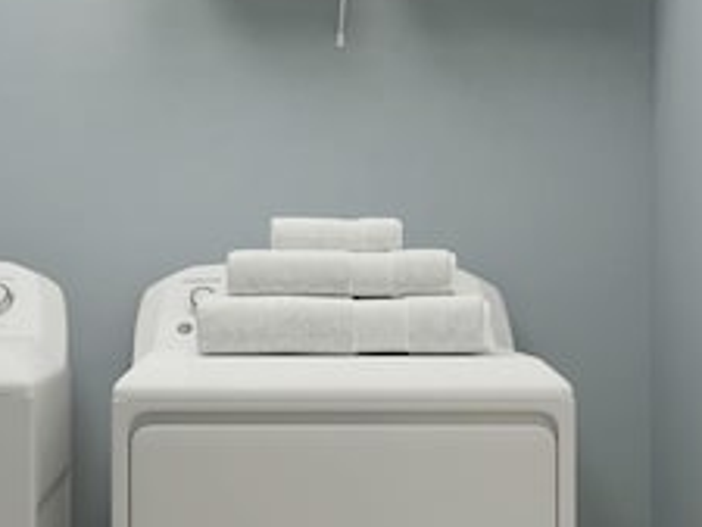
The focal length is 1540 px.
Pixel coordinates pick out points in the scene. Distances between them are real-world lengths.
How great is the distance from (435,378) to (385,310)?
0.26m

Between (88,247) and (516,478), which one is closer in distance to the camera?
(516,478)

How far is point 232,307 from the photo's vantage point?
218cm

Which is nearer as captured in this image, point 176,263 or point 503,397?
point 503,397

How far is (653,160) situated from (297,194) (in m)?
0.62

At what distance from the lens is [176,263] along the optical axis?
267 cm

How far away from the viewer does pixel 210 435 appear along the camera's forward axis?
189 cm

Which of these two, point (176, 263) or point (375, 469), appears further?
point (176, 263)

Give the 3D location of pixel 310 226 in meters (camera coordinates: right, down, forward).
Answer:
(-0.06, -0.06, 2.41)

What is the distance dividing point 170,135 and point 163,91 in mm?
77

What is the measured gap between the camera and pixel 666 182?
2.63 metres

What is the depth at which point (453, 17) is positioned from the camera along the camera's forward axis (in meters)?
2.71

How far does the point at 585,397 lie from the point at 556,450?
83cm

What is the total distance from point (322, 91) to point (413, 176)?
216 millimetres

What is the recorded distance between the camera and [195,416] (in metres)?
1.90

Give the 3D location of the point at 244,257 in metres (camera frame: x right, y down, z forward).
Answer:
(-0.16, -0.01, 2.30)

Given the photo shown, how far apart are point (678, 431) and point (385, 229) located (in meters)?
0.60

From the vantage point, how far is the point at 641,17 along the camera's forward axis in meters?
2.73

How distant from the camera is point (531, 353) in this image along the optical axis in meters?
2.72

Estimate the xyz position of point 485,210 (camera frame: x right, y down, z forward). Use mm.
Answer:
(233, -93, 2719)

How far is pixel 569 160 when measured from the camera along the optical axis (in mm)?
2728
